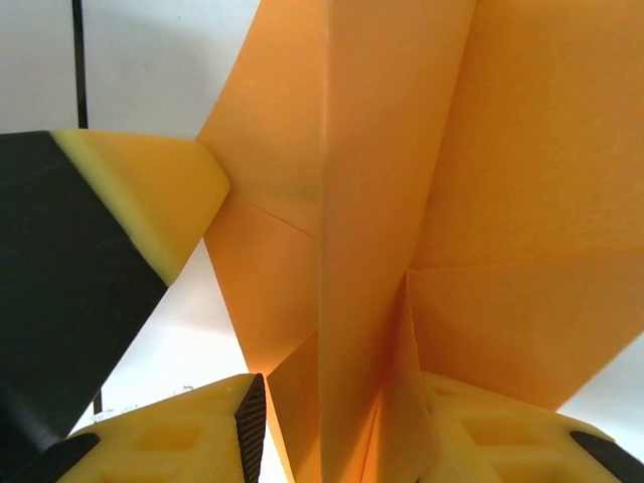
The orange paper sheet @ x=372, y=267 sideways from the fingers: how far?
Right: 0.008 meters
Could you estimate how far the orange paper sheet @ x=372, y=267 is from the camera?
0.082 meters
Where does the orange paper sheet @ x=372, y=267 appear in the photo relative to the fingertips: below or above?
Above
